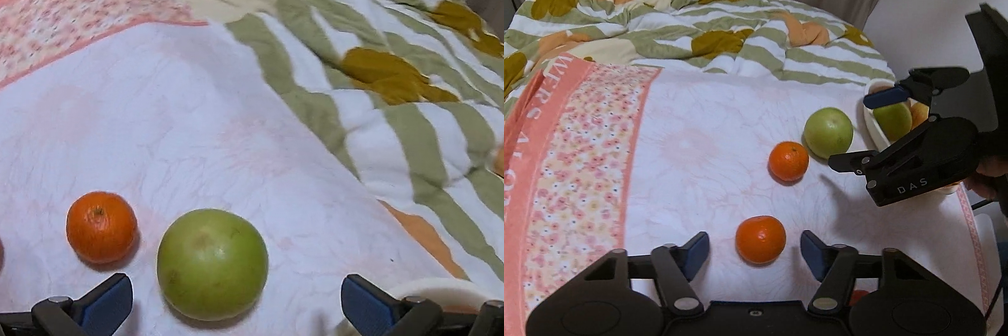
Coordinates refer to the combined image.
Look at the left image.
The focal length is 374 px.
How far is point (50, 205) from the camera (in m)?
0.19
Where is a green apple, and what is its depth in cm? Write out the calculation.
Pixel: (212, 265)
Edges: (212, 208), (212, 322)
Size in the image = 322 - 208 = 114 px
True size ≈ 5.1 cm
Distance from the camera = focal length * true size / size in the image = 374 * 5.1 / 114 = 16.7 cm
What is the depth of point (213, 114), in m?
0.24
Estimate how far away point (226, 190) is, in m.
0.22
